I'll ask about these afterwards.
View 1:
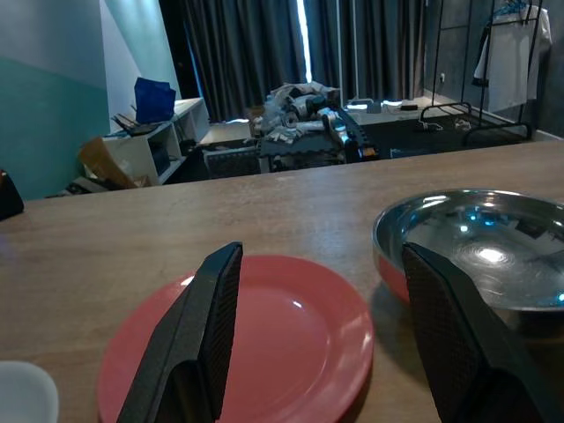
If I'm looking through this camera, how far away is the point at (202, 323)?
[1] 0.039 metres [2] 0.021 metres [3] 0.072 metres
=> 3
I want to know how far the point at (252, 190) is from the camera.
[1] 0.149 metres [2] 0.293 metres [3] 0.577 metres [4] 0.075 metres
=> 3
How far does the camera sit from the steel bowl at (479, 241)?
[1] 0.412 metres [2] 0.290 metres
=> 2
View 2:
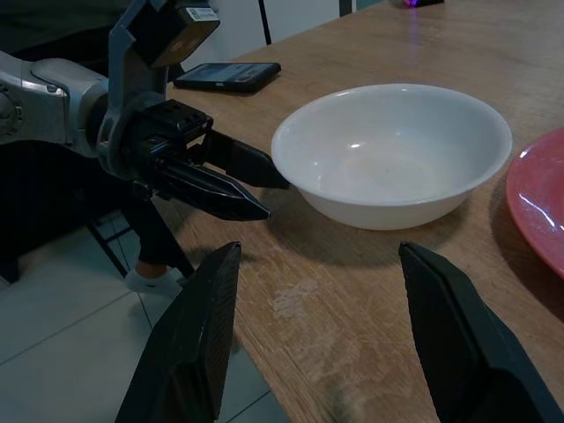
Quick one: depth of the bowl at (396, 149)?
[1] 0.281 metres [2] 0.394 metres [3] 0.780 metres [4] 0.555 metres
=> 1
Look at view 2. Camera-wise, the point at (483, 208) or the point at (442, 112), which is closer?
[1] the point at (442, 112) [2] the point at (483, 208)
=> 2
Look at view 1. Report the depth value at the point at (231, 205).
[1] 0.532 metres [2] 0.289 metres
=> 1
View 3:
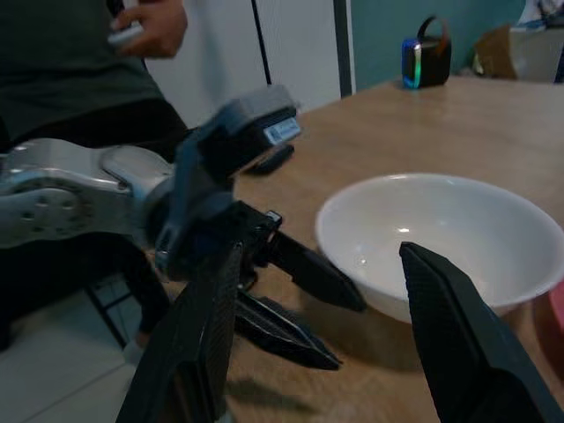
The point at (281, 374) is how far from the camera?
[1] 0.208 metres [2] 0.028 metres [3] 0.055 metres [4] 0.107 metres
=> 1
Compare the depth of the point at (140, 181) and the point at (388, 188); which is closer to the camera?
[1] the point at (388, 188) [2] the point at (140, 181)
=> 2
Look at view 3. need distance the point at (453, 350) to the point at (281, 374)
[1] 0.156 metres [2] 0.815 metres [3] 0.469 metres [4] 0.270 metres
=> 1
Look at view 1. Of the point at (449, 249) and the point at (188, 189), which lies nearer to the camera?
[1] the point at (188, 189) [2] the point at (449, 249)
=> 2
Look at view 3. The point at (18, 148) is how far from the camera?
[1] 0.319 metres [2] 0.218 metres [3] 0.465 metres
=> 2
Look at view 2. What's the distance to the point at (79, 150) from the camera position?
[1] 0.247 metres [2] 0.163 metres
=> 1
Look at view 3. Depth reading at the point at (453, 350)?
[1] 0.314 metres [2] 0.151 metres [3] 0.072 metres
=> 3
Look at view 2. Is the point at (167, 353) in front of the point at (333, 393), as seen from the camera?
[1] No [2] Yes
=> 2
